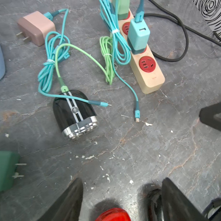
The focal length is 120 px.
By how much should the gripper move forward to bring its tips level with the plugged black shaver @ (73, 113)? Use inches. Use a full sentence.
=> Along the gripper's pointing direction, the plugged black shaver @ (73, 113) lies ahead of the fingertips by 3.9 inches.
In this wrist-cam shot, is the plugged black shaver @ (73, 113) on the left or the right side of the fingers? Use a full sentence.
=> Relative to the end effector, the plugged black shaver @ (73, 113) falls on the left.
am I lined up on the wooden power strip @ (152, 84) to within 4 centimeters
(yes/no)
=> No.
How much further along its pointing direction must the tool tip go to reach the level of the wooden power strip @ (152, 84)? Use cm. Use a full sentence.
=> In the pointing direction, the distance still to close between the jaws and the wooden power strip @ (152, 84) is 18.3 centimeters.
